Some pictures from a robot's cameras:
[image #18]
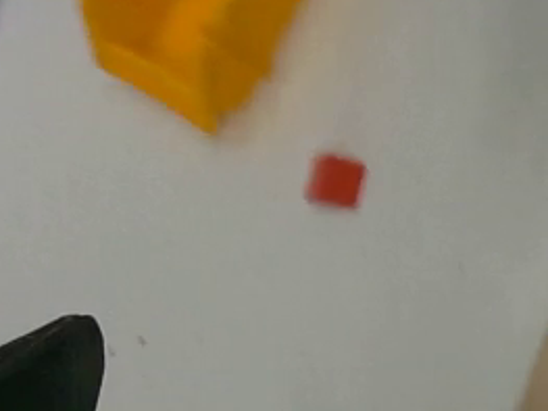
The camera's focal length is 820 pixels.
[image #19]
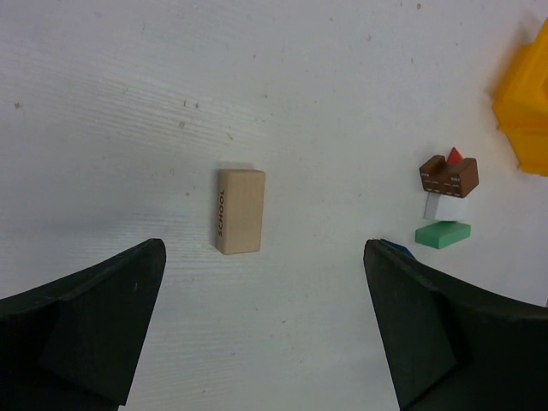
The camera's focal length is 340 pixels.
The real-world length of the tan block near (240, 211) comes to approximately 5.9 cm.
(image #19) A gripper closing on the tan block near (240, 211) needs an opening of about 3.2 cm.
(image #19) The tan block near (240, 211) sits 23.4 cm from the camera.
